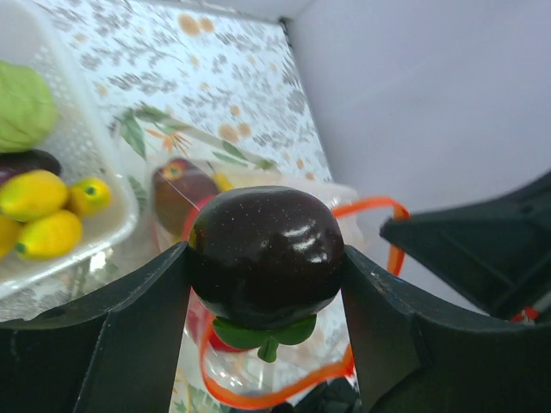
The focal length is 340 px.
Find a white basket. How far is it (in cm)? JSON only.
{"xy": [81, 142], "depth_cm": 35.6}
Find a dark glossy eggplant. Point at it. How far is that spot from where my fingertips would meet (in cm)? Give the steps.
Where the fingertips would meet: at (265, 250), depth ~ 14.9 cm
Dark glossy eggplant: at (263, 266), depth ~ 11.6 cm
Forward = object depth - fingertip depth = 11.6 - 14.9 = -3.3 cm
Right of the fingertips ~ -0.1 cm
Down from the fingertips ~ 0.1 cm
Distance = sqrt(forward**2 + right**2 + down**2) = sqrt((-3.3)**2 + (-0.1)**2 + 0.1**2) = 3.3 cm
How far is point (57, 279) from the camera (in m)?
0.382
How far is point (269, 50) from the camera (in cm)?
70.9
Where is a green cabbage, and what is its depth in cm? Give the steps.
Position in the image: (29, 115)
Edge pixels: (29, 67), (29, 148)
Size in pixels = 148 - 67 = 81 px
Actual size ~ 7.5 cm
Depth = focal length * actual size / size in pixels = 340 * 7.5 / 81 = 31.5 cm
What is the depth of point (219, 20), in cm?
63.2
